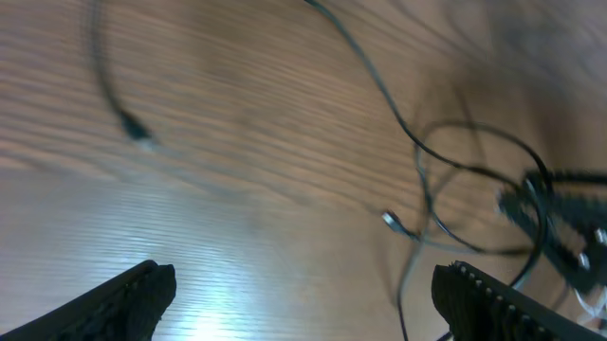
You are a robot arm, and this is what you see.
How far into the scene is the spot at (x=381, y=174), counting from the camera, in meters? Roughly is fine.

0.35 meters

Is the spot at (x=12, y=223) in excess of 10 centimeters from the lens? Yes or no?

yes

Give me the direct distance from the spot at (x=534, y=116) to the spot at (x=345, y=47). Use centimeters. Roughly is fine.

29 centimeters

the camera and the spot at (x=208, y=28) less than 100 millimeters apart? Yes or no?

no

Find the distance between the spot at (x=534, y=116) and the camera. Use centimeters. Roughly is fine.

42 centimeters

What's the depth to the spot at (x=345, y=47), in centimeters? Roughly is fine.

31 centimeters

